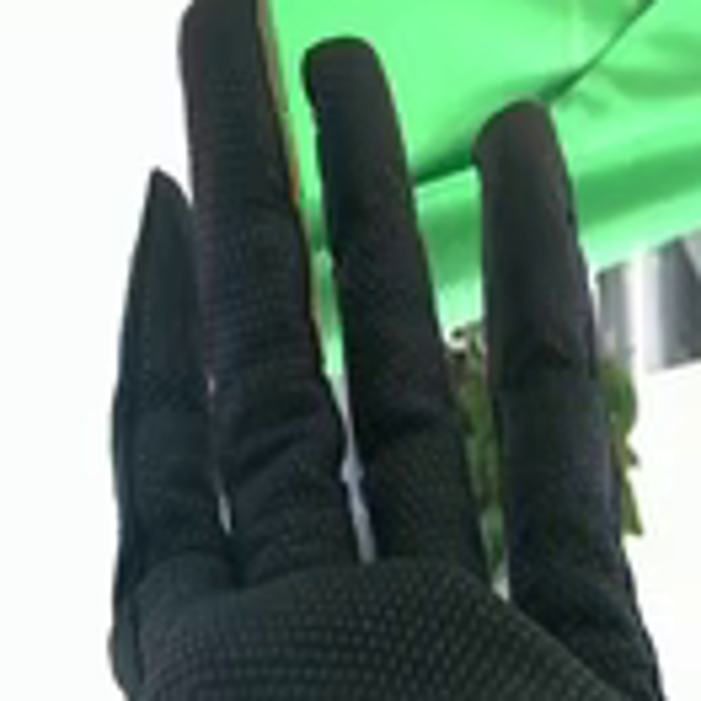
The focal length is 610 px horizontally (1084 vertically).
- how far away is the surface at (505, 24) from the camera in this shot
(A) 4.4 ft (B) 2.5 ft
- (A) 4.4 ft
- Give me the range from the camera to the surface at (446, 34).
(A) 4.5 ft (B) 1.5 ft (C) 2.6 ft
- (A) 4.5 ft
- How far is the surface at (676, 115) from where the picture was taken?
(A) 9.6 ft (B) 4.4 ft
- (B) 4.4 ft
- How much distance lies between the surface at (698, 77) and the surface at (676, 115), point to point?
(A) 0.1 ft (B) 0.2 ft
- (B) 0.2 ft
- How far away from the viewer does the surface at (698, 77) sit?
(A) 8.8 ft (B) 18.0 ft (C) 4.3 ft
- (C) 4.3 ft
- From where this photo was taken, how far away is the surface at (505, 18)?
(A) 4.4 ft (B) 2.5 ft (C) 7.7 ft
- (A) 4.4 ft
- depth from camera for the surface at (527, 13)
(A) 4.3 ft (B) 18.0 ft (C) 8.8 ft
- (A) 4.3 ft
